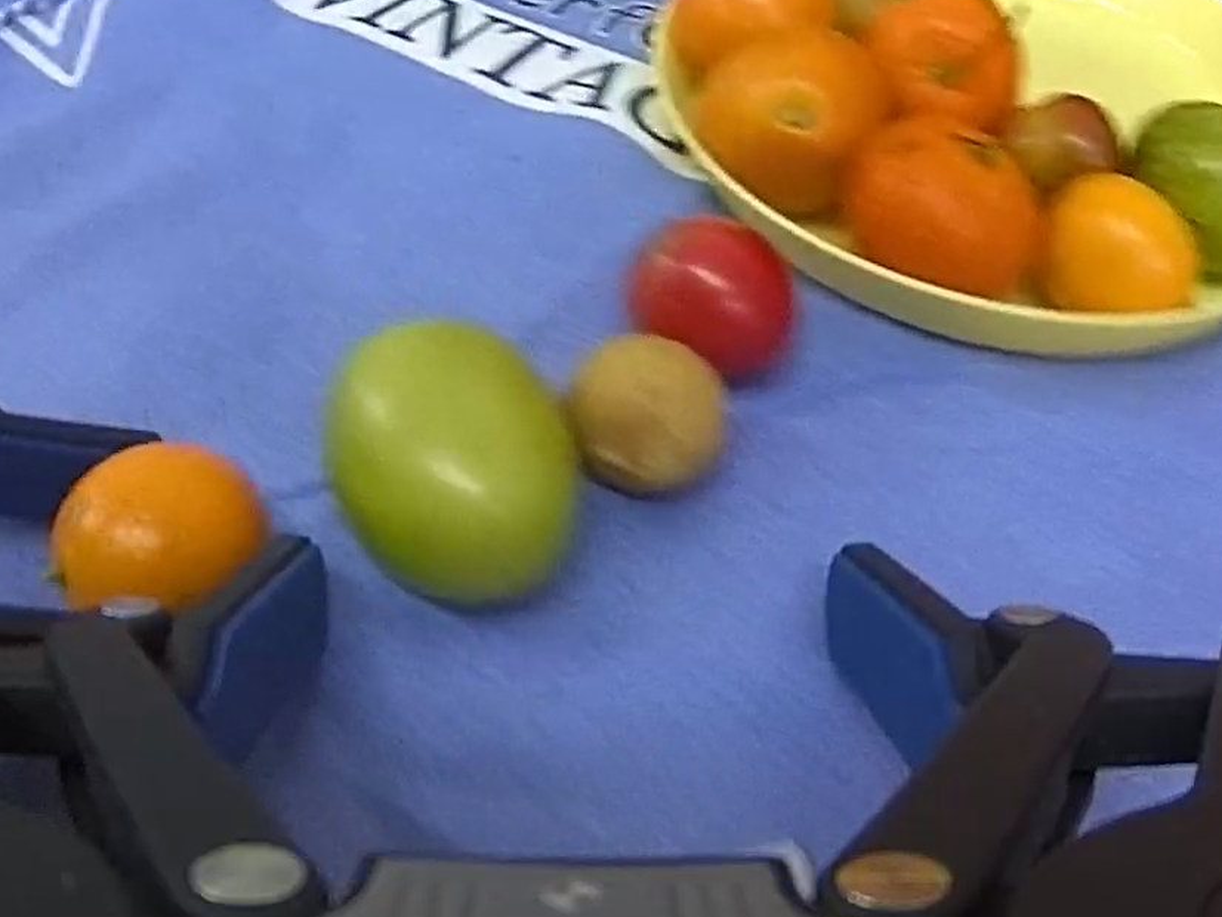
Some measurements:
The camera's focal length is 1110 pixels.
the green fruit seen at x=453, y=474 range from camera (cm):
14
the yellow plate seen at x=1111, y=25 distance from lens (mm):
283
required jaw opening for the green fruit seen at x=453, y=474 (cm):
3
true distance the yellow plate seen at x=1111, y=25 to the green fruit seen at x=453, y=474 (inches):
10
